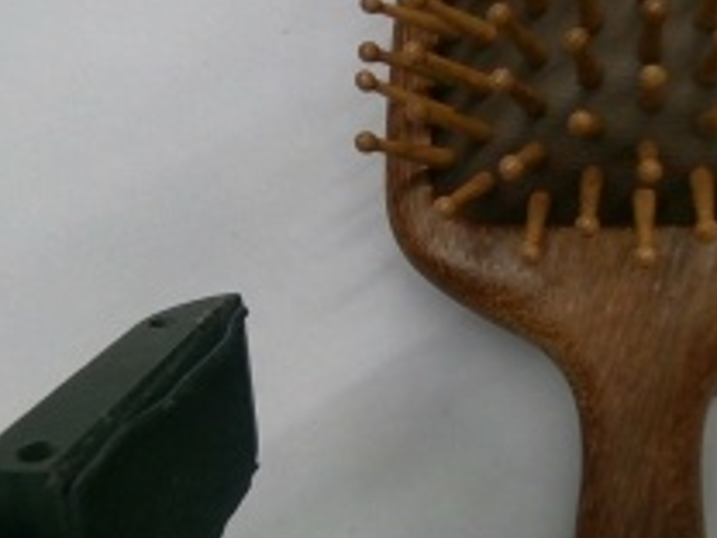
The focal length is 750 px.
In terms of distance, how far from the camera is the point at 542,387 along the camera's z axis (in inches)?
4.72

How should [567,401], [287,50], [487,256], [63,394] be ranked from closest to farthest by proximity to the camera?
[63,394], [487,256], [567,401], [287,50]

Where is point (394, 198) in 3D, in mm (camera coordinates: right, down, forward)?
(5, -10, 104)

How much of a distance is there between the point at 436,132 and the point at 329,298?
4.4 centimetres

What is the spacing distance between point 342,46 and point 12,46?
0.240ft

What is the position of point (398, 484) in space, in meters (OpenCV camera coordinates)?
(0.007, 0.036, 0.124)

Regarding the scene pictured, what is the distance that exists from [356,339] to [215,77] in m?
0.061

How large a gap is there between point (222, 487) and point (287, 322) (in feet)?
0.178

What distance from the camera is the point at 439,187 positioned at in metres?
0.101

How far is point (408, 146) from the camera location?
9.9 cm

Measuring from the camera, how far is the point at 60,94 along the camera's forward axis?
0.542 feet

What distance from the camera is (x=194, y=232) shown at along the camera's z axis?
0.485 ft

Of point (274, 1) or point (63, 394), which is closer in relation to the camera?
point (63, 394)

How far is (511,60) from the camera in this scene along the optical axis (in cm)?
9.8

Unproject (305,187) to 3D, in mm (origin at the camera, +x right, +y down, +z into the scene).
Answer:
(-9, -15, 142)

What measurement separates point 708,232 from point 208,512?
0.065 metres

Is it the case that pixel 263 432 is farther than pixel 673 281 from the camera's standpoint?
Yes

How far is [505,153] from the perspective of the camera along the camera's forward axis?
0.096 meters

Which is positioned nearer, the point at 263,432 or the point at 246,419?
the point at 246,419

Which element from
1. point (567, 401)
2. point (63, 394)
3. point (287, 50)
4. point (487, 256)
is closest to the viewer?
point (63, 394)

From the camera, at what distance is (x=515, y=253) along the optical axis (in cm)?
9.6

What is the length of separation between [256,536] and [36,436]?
0.236 ft

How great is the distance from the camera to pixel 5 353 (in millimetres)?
155
